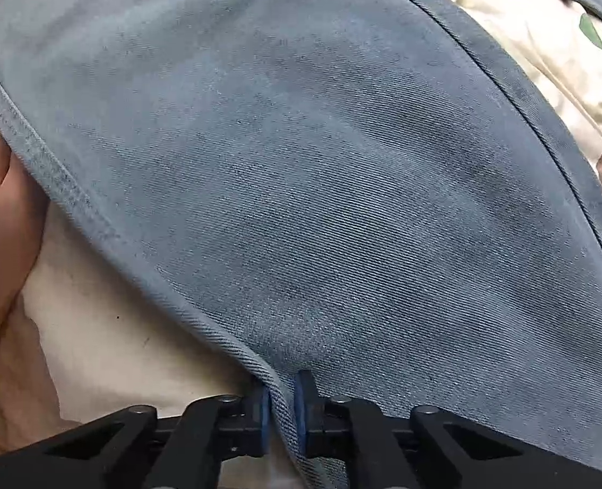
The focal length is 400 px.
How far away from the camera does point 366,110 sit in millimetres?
184

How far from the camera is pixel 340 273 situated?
0.167m

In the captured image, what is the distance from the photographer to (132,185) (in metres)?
0.177

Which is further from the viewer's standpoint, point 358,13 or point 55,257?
point 358,13

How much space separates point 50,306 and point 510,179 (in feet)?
0.760

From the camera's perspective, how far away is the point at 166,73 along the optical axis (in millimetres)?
194

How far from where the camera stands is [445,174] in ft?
0.586

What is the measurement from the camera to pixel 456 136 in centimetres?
18.0

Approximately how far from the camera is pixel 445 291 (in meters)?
0.166

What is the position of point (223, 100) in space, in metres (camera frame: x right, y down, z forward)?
(-0.037, -0.072, 0.187)

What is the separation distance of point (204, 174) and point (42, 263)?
9.5cm

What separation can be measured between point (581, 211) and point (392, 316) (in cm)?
12.3

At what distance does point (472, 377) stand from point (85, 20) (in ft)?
1.007

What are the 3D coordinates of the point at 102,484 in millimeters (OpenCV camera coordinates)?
(-32, 38, 50)

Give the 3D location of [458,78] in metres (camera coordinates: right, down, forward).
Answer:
(0.083, -0.089, 0.186)

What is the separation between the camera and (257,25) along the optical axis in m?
0.200

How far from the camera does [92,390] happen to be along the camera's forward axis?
0.150 metres

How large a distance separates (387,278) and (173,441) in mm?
118

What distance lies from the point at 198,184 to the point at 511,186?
0.149 m

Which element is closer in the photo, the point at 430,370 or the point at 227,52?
the point at 430,370

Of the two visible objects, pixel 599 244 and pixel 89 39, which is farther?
pixel 89 39
